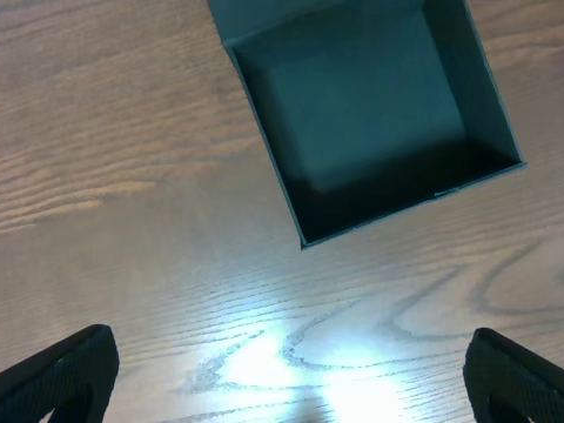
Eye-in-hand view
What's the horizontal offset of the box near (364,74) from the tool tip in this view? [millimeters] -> Right 78 mm
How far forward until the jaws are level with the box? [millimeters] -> 340 mm
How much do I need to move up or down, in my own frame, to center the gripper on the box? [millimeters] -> Up 27 mm
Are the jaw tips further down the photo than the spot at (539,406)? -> No
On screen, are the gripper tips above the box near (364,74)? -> No
